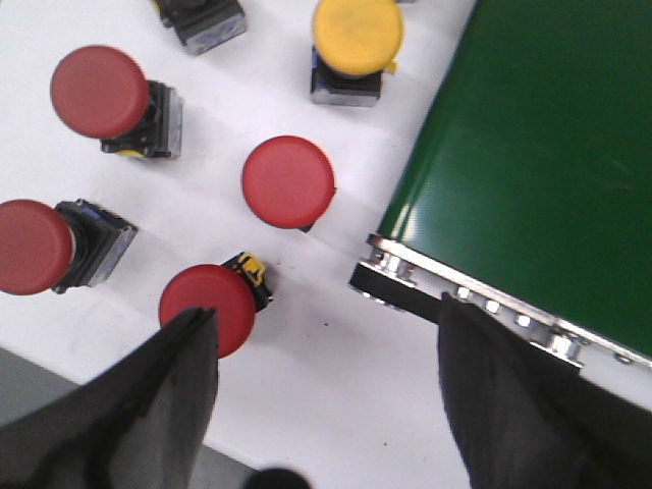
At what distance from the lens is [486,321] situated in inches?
4.24

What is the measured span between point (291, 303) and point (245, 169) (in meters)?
0.10

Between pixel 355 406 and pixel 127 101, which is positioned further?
pixel 355 406

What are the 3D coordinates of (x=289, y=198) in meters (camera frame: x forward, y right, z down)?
(0.204, -0.015, -0.010)

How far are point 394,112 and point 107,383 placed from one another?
231 mm

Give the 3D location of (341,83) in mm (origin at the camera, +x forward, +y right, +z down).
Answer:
(245, 7, -68)

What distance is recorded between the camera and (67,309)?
273mm

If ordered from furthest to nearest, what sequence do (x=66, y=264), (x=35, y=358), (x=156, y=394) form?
(x=35, y=358), (x=66, y=264), (x=156, y=394)

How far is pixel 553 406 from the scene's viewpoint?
7.4 cm

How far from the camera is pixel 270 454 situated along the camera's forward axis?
0.28 meters

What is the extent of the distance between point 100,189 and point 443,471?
0.804 ft

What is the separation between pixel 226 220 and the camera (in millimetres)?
278

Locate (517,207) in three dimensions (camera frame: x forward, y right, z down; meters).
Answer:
(0.213, 0.081, -0.006)

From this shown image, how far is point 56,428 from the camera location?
6.6 cm

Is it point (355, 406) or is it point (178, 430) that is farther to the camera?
point (355, 406)

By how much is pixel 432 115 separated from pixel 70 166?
0.20 m

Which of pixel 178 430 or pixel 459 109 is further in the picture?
pixel 459 109

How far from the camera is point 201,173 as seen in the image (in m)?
0.28

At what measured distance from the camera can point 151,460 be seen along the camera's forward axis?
8.0 centimetres

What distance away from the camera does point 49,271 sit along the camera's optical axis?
19.9cm

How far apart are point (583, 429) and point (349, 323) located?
0.704ft

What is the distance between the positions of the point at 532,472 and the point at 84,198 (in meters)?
0.26

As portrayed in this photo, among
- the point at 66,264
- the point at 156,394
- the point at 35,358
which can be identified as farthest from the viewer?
the point at 35,358
